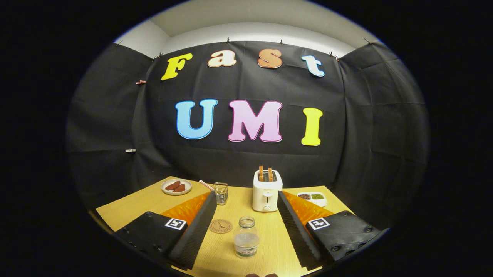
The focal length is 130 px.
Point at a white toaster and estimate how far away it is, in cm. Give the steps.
Location: (266, 189)
Edge pixels: (252, 190), (279, 191)
Span in the image = √((279 − 252)² + (191 − 190)²) = 27 px
True span ≈ 10.4 cm
Distance = focal length × true span ÷ span in the image = 130 × 10.4 ÷ 27 = 50.1 cm
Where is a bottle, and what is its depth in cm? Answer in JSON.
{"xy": [245, 236], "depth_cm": 19.7}
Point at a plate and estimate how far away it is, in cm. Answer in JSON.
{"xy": [171, 181], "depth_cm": 70.0}
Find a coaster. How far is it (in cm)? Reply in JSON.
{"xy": [220, 226], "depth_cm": 35.6}
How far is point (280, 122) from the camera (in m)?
0.784
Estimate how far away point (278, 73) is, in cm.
75.5
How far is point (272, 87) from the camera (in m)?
0.766
